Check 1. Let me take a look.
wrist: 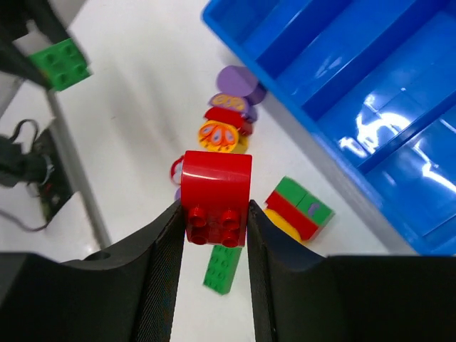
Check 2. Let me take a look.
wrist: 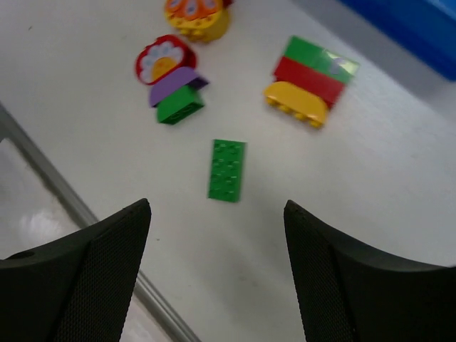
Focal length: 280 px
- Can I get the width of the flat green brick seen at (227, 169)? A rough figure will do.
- about 34mm
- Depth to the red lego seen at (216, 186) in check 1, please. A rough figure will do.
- about 129mm
